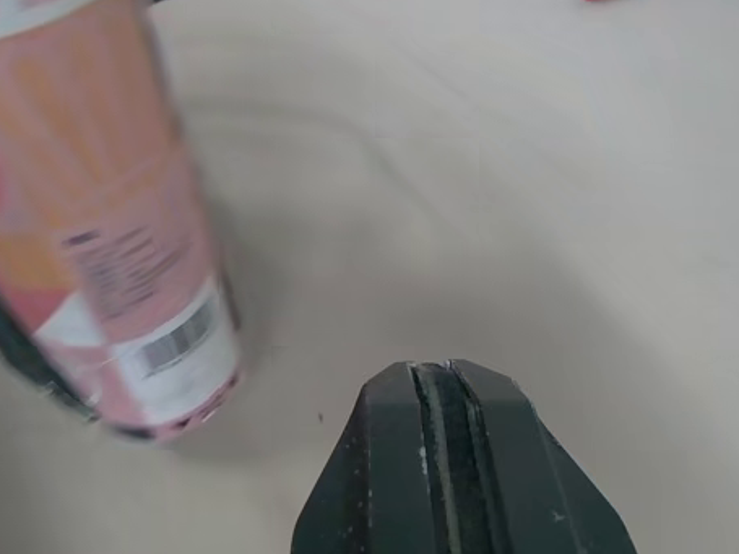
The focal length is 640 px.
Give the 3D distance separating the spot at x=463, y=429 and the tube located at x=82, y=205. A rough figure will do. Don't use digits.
Twelve centimetres

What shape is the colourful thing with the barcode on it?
It is shaped like a cylinder.

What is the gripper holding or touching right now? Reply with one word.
Nothing

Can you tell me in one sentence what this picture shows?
A dark gripper is pointing down over a pale surface, with a blurry pink and orange container on the left.

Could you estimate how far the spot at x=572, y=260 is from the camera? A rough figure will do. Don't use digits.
Twenty-eight centimetres

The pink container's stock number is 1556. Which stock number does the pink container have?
Stock number 1556

